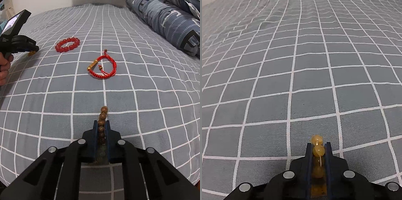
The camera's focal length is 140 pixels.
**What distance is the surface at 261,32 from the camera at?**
The camera is 12 in from the surface at 261,32.

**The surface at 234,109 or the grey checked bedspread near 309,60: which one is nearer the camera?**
the surface at 234,109

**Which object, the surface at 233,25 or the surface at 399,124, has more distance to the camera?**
The surface at 233,25 is further.

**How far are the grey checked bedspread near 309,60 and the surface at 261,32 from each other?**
I'd say 7 in.

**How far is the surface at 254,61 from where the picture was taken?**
About 9 in.

